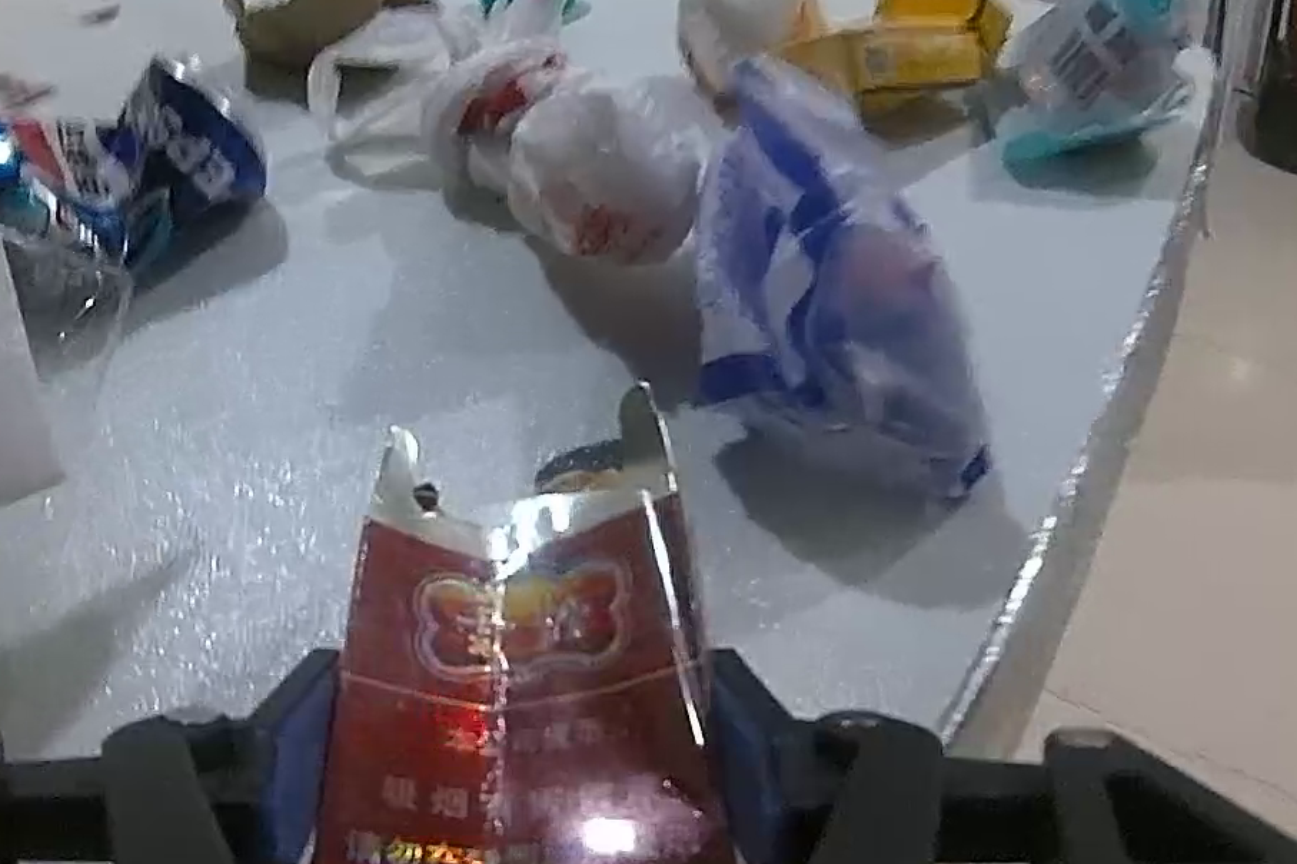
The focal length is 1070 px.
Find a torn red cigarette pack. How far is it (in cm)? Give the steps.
Position in the image: (522, 675)
Edges: (336, 686), (698, 641)
Span in pixels = sqrt((698 - 336)**2 + (686 - 641)**2) = 365 px
Real span ~ 4.5 cm
Distance from the camera = focal length * real span / span in pixels = 1070 * 4.5 / 365 = 13.2 cm
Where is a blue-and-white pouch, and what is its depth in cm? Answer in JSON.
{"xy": [821, 292], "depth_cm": 19.6}
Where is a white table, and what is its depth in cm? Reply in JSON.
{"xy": [223, 477], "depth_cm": 24.4}
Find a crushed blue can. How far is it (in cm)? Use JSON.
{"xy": [109, 173], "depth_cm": 33.1}
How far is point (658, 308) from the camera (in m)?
0.282
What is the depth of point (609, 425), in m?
0.247
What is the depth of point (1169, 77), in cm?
30.7
